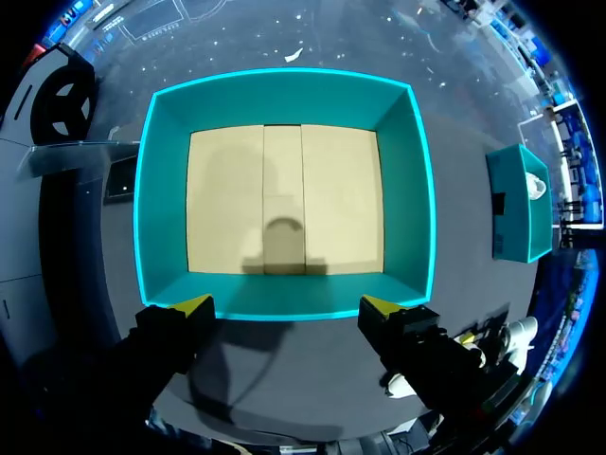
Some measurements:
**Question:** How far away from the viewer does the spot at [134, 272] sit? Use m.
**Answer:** 0.324 metres.

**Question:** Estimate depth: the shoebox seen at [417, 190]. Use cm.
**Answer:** 23.1 centimetres.

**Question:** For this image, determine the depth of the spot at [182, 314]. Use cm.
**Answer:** 7.2 centimetres.

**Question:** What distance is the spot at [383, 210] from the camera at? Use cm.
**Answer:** 33.6 centimetres.

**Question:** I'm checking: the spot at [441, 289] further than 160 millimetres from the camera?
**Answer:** Yes.

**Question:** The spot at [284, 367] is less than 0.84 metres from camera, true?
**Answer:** Yes.

